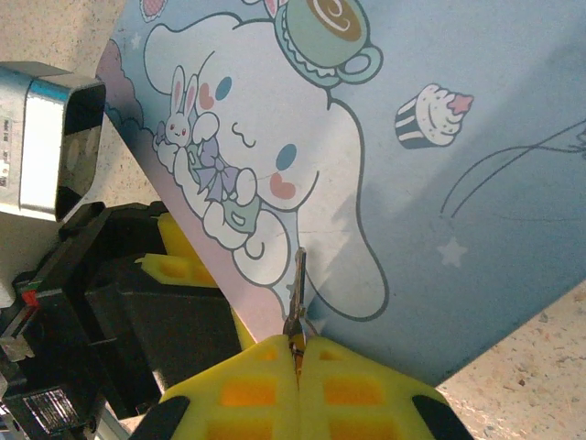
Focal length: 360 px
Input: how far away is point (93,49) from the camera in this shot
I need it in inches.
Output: 11.8 in.
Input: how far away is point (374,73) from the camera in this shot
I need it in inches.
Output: 3.3 in.
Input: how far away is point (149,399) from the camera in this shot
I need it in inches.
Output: 5.4 in.
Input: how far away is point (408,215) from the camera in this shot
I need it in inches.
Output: 3.1 in.
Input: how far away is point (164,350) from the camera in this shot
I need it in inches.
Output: 4.8 in.
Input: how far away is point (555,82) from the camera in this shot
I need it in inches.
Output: 2.5 in.
